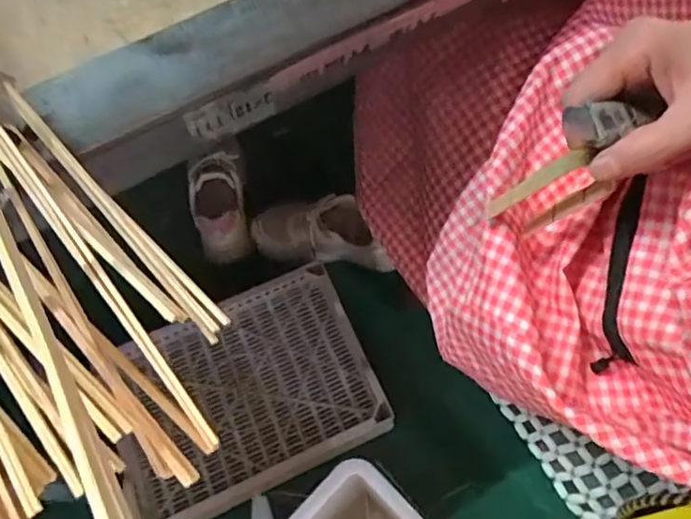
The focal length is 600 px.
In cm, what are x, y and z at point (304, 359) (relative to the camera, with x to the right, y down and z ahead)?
(-5.8, 14.3, 86.3)

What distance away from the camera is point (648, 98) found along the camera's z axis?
11.63 inches

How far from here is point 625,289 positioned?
32.4 cm

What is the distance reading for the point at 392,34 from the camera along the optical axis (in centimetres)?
34.2

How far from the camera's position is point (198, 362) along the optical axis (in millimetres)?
853

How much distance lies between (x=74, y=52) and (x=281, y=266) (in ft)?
2.21

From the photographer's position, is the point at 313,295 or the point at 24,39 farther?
the point at 313,295

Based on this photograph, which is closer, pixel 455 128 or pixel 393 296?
pixel 455 128

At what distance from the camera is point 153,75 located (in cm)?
31.2

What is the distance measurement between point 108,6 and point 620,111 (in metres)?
0.28

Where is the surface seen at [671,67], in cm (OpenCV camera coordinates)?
(15.5, -9.1, 27.4)

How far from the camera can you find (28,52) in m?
0.33

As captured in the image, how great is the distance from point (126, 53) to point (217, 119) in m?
0.06

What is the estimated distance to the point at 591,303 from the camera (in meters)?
0.36

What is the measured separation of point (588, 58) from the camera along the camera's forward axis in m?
0.39

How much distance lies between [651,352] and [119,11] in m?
0.34

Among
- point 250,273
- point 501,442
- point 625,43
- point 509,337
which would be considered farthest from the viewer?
point 250,273

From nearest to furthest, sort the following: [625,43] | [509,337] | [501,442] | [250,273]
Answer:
[625,43], [509,337], [501,442], [250,273]

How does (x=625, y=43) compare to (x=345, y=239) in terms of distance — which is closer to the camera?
(x=625, y=43)

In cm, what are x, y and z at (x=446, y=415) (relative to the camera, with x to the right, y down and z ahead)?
(15.2, 23.3, 89.9)

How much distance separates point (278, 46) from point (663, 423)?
302 mm

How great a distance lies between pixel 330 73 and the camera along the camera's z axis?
0.34 m

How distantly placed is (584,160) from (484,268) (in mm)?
86
